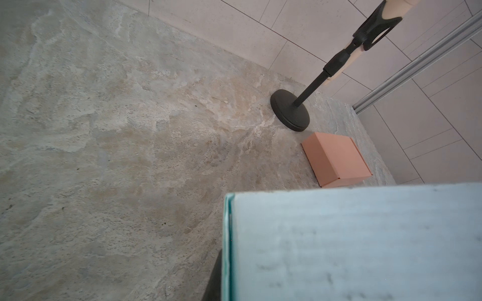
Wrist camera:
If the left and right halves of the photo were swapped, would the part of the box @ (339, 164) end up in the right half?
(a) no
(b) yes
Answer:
(a) no
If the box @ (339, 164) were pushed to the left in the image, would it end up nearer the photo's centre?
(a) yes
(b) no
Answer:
(a) yes
